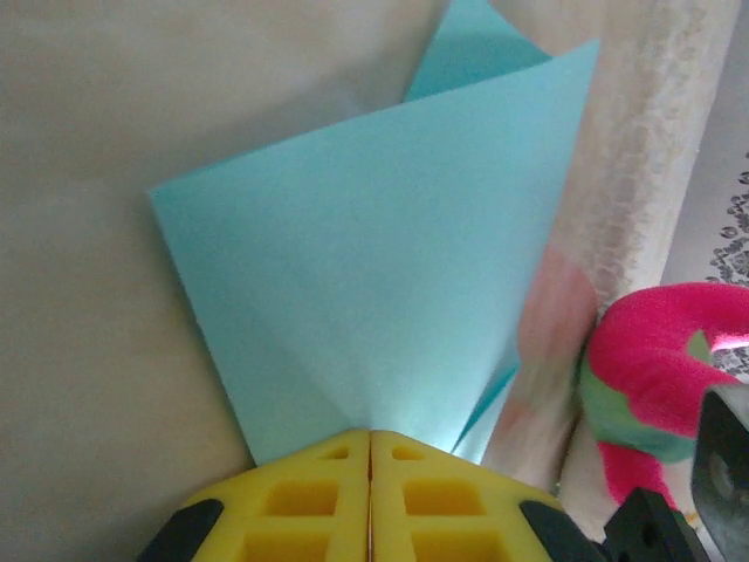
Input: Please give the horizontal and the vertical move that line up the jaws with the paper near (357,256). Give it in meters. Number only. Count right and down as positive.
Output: [-0.002, -0.042]
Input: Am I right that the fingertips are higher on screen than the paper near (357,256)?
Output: no
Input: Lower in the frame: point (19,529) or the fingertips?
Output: point (19,529)
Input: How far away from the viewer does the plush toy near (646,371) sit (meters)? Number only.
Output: 0.219
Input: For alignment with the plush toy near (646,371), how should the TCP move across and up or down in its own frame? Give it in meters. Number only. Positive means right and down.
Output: [0.133, 0.062]
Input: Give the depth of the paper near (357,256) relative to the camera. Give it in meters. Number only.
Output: 0.077
